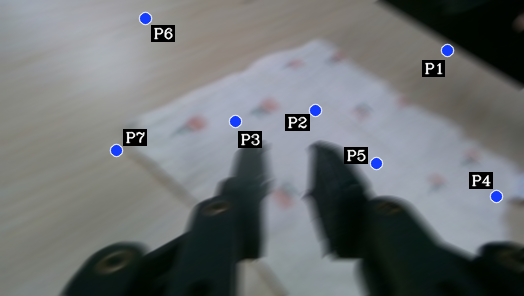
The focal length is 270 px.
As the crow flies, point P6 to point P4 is 0.420 meters.
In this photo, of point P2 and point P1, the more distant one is point P1.
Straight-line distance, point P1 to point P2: 0.333 meters.
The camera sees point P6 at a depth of 0.303 meters.
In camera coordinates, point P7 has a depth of 0.201 meters.
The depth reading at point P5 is 0.255 meters.
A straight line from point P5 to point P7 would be 0.225 meters long.
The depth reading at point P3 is 0.245 meters.
